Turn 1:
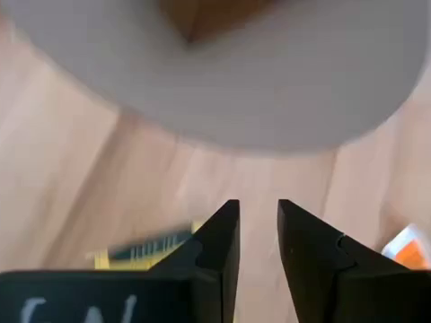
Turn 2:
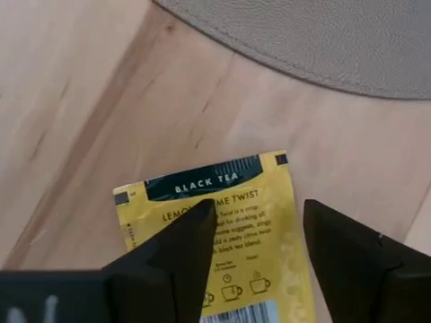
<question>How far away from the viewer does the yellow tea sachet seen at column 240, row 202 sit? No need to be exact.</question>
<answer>98 millimetres or so.</answer>
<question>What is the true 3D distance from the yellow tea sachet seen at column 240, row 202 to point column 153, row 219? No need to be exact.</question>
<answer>Looks like 29 millimetres.</answer>
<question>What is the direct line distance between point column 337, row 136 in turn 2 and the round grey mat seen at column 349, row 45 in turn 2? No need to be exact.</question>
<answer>That's roughly 32 millimetres.</answer>
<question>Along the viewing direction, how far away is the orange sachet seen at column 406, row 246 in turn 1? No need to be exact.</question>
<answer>196 millimetres.</answer>
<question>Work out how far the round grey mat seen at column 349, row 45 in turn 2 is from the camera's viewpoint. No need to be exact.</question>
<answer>The depth is 99 millimetres.</answer>
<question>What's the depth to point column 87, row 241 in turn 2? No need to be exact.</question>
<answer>About 95 millimetres.</answer>
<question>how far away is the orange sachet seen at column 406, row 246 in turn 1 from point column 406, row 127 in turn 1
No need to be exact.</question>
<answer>Close to 96 millimetres.</answer>
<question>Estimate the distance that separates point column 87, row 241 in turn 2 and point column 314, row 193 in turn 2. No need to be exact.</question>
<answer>Best guess: 78 millimetres.</answer>
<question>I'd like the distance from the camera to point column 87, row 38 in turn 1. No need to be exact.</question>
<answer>Its depth is about 169 millimetres.</answer>
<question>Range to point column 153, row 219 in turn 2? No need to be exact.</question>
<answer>Roughly 95 millimetres from the viewpoint.</answer>
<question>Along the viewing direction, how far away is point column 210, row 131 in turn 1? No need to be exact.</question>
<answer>Point column 210, row 131 in turn 1 sits about 178 millimetres away.</answer>
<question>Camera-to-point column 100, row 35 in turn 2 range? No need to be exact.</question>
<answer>I'd say 89 millimetres.</answer>
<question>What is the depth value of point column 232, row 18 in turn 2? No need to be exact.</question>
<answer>Maybe 93 millimetres.</answer>
